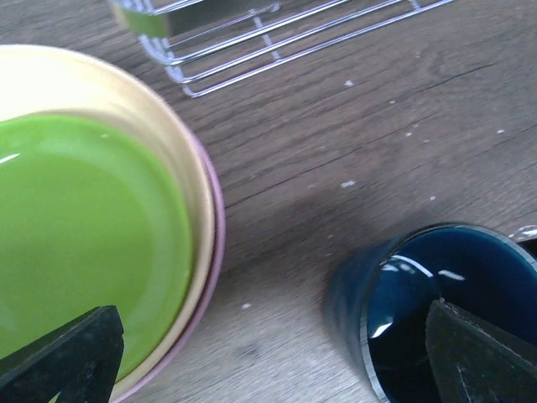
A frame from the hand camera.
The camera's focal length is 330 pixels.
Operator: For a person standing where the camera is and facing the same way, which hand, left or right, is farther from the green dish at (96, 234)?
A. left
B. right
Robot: B. right
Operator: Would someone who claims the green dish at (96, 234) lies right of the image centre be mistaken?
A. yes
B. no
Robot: A. yes
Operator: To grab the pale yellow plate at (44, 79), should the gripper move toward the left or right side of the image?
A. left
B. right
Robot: A. left
